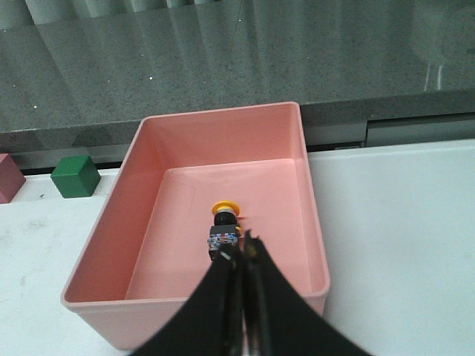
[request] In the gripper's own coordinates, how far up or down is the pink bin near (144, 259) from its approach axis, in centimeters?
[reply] 20.9 centimeters down
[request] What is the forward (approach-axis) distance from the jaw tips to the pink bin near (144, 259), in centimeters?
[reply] 30.9 centimeters
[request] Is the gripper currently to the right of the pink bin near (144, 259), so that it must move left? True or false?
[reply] true
